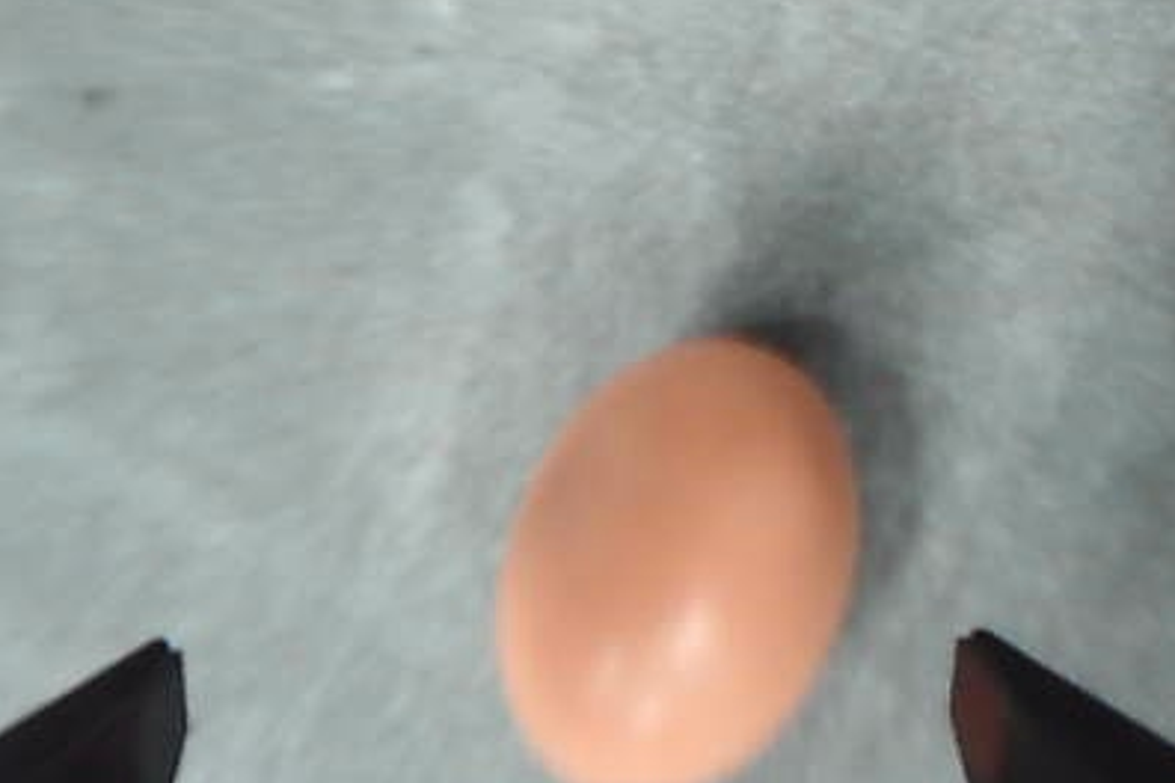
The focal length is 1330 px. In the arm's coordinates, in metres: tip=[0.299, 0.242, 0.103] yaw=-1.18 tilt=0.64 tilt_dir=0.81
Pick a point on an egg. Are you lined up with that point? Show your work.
Egg: pixel (683, 573)
Going straight down, the gripper lands at: (660, 671)
Error right in the picture: about 0.004 m
Error up in the picture: about 0.011 m
Picture right, in the arm's axes = (cos(yaw), sin(yaw)) = (cos(-1.18), sin(-1.18)) = (0.381, -0.925)
Picture up, in the arm's axes = (-sin(yaw), cos(yaw)) = (0.925, 0.381)
Move = error right * picture right + error up * picture up = 0.004 * (0.381, -0.925) + 0.011 * (0.925, 0.381) = (0.012, 0.000) m
Target = tip + move = (0.299, 0.242) + (0.012, 0.000) = (0.311, 0.242) m
Length of the move = sqrt(0.012^2 + 0.000^2) = 0.012 m
Lined up (within 0.02 m)? 0.012 < 0.02, so yes
